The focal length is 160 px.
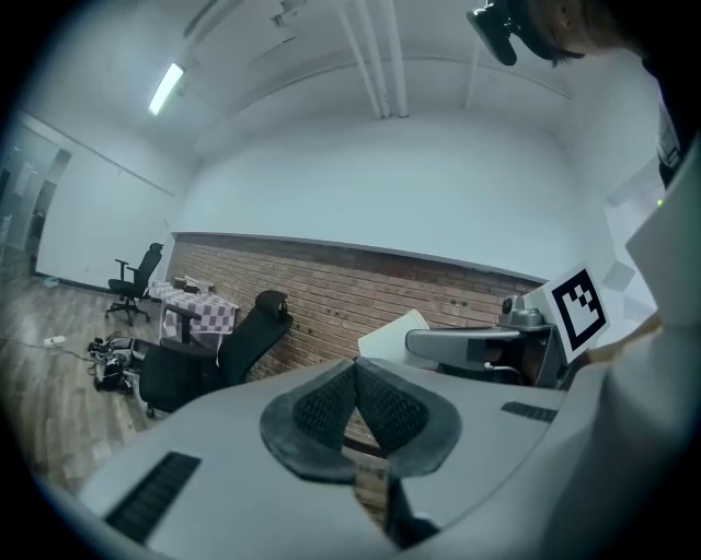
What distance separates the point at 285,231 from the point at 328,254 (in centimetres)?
38.5

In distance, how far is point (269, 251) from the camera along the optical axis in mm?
1384

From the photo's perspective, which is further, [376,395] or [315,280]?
[315,280]

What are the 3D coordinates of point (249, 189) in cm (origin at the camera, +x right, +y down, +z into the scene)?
(-110.0, -94.1, 147.5)

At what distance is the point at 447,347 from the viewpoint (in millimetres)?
132

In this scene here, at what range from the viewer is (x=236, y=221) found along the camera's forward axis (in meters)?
1.435

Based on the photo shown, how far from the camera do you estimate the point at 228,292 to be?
146.3 cm

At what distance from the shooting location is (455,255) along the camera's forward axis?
839 millimetres

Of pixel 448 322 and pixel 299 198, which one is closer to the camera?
pixel 448 322

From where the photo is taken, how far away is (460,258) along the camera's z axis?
827 millimetres

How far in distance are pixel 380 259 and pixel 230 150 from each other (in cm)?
307.7

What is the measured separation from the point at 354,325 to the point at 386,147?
137.7 cm

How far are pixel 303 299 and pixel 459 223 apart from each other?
3.792ft

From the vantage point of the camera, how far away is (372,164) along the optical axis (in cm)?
109.8

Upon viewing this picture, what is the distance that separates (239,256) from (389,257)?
147.1cm

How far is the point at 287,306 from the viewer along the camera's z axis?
48.24 inches

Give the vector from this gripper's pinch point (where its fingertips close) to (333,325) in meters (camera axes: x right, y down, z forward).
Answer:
(-0.137, 0.272, 0.987)

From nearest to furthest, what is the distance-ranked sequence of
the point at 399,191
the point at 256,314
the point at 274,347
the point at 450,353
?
1. the point at 450,353
2. the point at 399,191
3. the point at 256,314
4. the point at 274,347

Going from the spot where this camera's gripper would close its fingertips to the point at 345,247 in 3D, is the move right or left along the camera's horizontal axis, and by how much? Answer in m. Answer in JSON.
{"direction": "left", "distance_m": 0.058}

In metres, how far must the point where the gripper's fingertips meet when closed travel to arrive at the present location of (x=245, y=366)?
0.952

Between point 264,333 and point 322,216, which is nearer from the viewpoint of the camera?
point 264,333

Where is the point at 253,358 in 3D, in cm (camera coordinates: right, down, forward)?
(-53.5, 43.7, 76.7)

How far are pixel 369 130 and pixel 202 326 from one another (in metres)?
2.165

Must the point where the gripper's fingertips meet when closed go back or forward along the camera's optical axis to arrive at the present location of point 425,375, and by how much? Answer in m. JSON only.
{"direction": "back", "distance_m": 0.035}

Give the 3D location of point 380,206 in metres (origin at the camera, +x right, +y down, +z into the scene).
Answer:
(0.182, -0.466, 1.017)

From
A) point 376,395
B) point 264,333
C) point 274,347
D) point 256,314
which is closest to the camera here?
point 376,395

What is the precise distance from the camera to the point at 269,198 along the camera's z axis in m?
1.336
